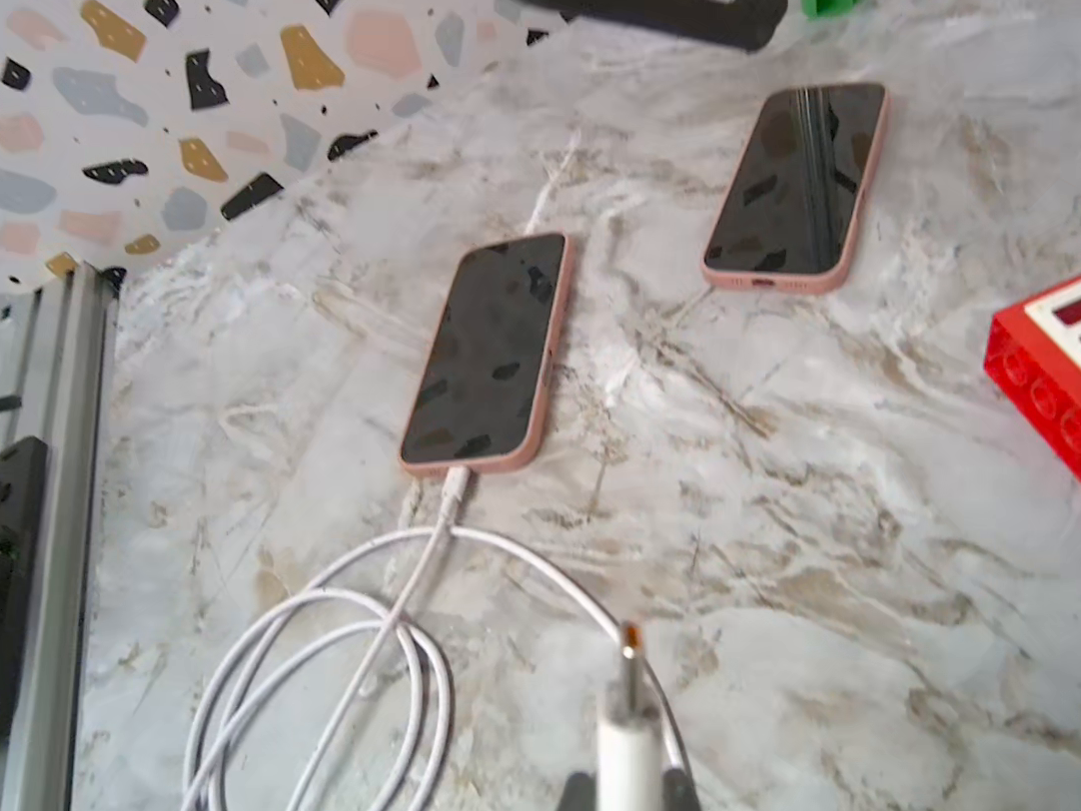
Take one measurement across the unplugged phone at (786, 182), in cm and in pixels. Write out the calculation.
True span ≈ 7.4 cm
Edge pixels: (736, 170), (865, 201)
Span in the image = √((865 - 736)² + (201 - 170)²) = 133 px
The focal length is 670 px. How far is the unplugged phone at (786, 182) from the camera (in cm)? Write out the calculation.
Depth = focal length × true span / span in the image = 670 × 7.4 / 133 = 37.3 cm
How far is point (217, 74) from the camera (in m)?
0.551
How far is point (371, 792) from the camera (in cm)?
25.3
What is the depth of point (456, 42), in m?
0.617
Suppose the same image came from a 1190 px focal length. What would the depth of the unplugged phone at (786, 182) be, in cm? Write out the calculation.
Depth = focal length × true span / span in the image = 1190 × 7.4 / 133 = 66.2 cm
